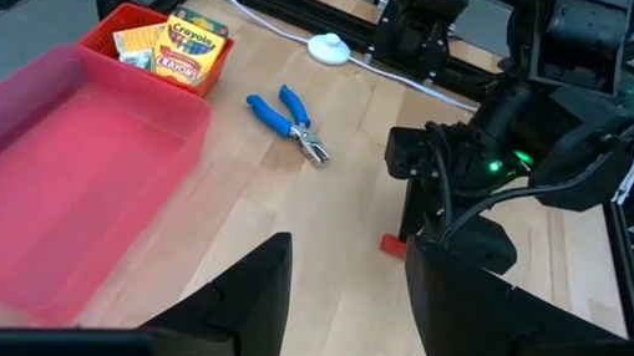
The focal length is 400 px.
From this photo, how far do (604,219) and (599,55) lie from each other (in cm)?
38.7

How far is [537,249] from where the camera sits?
520mm

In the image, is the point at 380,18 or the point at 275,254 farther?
the point at 380,18

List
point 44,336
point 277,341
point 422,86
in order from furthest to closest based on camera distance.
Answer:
point 422,86
point 277,341
point 44,336

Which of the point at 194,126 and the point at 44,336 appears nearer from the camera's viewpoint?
the point at 44,336

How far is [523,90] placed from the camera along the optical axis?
315 millimetres

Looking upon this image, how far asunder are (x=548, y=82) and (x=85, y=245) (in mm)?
421

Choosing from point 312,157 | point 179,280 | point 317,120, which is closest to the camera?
point 179,280

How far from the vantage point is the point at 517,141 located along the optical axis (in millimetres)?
326

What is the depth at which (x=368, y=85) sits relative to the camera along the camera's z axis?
645 mm

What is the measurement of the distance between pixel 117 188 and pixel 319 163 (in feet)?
0.762

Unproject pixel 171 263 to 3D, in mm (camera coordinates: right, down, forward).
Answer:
(-142, 83, 387)

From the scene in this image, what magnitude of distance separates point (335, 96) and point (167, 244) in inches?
13.08

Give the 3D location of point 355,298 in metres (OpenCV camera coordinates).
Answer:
(0.039, 0.123, 0.414)

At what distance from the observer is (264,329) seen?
7.3 centimetres

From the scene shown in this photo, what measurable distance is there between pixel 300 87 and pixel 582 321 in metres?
0.562

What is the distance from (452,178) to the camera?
342 mm

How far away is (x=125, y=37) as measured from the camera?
492 millimetres

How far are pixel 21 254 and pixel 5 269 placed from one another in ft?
0.056

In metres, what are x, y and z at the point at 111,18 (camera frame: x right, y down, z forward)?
(-0.256, -0.199, 0.494)

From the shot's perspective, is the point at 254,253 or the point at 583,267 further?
the point at 583,267

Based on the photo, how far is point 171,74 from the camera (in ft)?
1.595

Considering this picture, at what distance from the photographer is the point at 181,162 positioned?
16.33 inches
